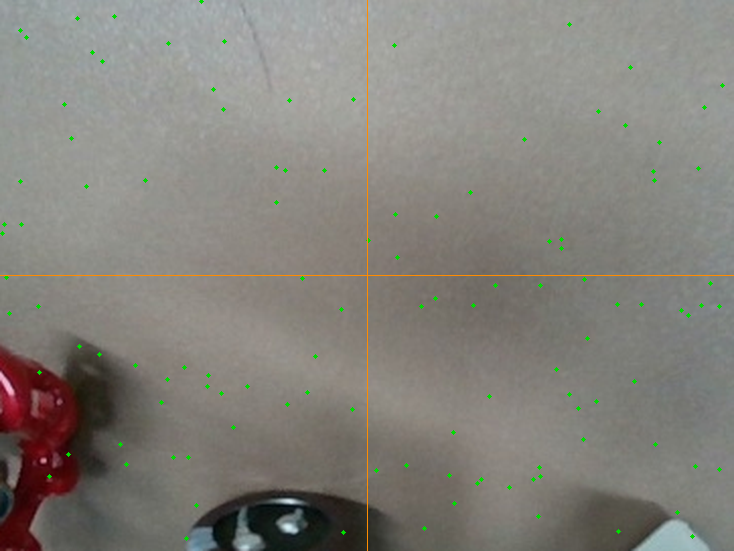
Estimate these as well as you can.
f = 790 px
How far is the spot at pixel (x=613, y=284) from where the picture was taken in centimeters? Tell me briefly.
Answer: It's roughly 13.9 cm from the lens.
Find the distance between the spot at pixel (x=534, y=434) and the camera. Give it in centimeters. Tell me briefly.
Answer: Estimated at 14.6 cm.
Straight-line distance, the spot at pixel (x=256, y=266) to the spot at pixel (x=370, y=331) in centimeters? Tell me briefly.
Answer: Around 2.4 cm, point to point.
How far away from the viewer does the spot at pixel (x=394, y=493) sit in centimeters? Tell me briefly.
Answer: Maybe 15.1 cm.
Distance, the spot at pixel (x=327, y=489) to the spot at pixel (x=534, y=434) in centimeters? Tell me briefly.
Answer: I'd say 4.2 cm.
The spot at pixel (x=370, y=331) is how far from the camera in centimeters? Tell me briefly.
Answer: The camera is 14.5 cm from the spot at pixel (x=370, y=331).
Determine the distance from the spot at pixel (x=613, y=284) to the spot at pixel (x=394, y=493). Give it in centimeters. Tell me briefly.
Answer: They're about 5.7 cm apart.
